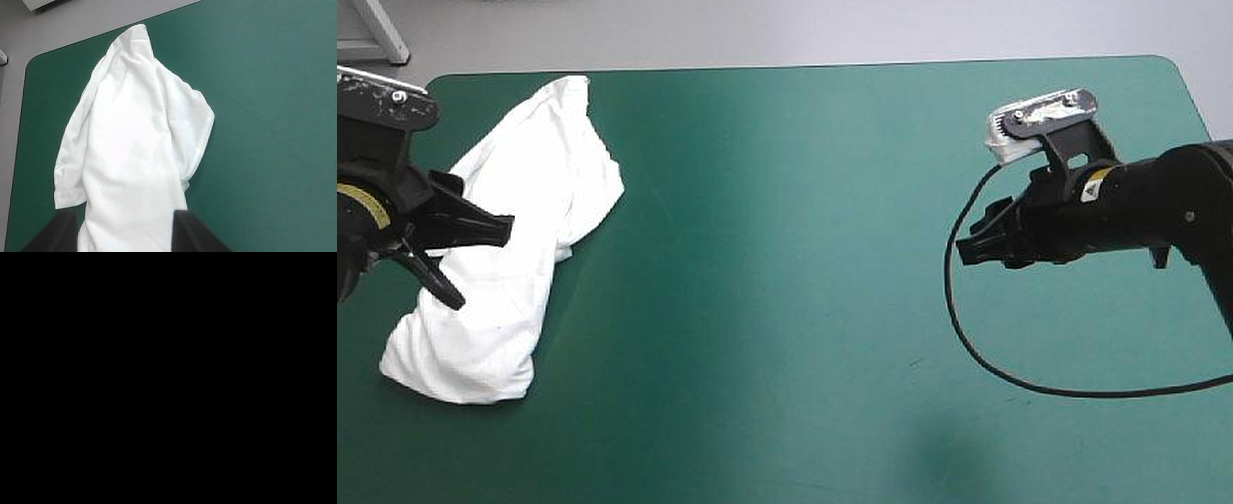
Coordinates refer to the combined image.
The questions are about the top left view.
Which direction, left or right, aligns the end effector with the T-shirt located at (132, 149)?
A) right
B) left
A)
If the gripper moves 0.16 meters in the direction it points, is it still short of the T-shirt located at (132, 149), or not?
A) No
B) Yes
B)
